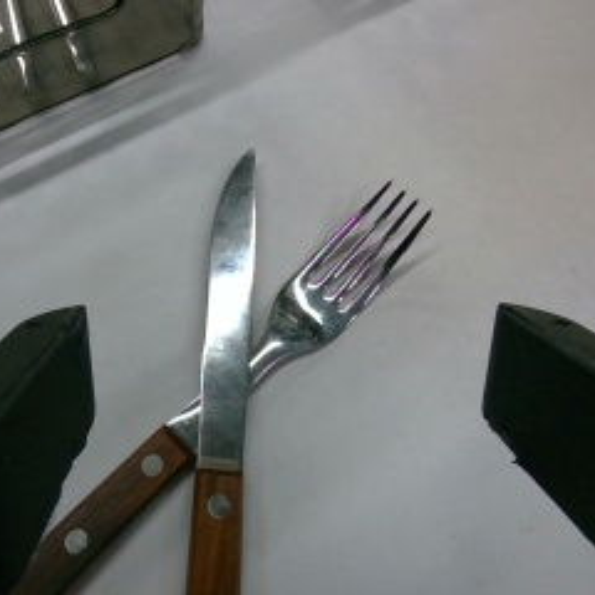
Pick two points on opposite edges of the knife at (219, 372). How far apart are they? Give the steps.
Actual span ≈ 1.4 cm
Endpoints: (201, 372), (248, 374)
Span in pixels = √((248 − 201)² + (374 − 372)²) = 47 px
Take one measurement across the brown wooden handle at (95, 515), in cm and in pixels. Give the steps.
Actual span ≈ 1.3 cm
Endpoints: (83, 503), (116, 536)
Span in pixels = √((116 − 83)² + (536 − 503)²) = 47 px
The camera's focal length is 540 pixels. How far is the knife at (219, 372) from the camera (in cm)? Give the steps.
Depth = focal length × actual span ÷ span in pixels = 540 × 1.4 ÷ 47 = 16.1 cm
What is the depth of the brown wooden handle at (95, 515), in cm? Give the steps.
Depth = focal length × actual span ÷ span in pixels = 540 × 1.3 ÷ 47 = 14.9 cm
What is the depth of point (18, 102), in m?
0.182
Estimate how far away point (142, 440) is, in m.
0.158
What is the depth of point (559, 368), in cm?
7.8
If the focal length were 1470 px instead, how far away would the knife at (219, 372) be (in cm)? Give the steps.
Depth = focal length × actual span ÷ span in pixels = 1470 × 1.4 ÷ 47 = 43.8 cm
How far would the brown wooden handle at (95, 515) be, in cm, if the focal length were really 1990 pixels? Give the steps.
Depth = focal length × actual span ÷ span in pixels = 1990 × 1.3 ÷ 47 = 55.0 cm
